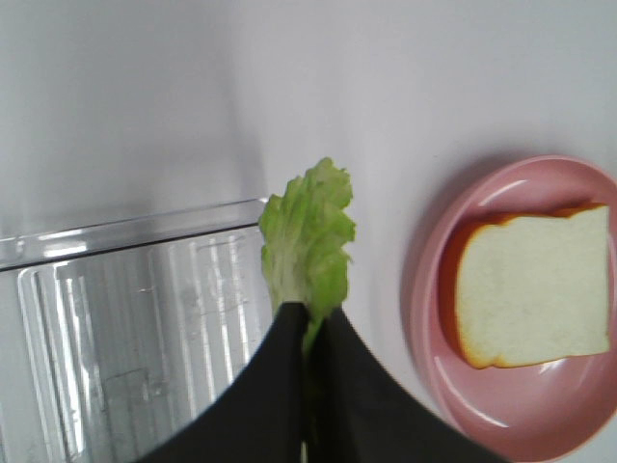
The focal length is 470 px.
Input: Which object has the greater depth, the point at (212, 226) or the point at (539, 245)?
Output: Ranking the point at (212, 226) and the point at (539, 245) by depth, the farther comes out as the point at (539, 245).
Input: Which object has the greater depth, the point at (142, 289) or the point at (359, 131)?
Output: Ranking the point at (142, 289) and the point at (359, 131) by depth, the farther comes out as the point at (359, 131).
Input: Which object has the greater depth, the point at (507, 101) or the point at (120, 50)?
Output: Ranking the point at (507, 101) and the point at (120, 50) by depth, the farther comes out as the point at (507, 101).
Input: What's the depth of the point at (491, 70) in this frame, in centimeters?
Output: In this image, the depth of the point at (491, 70) is roughly 33.5 centimeters.
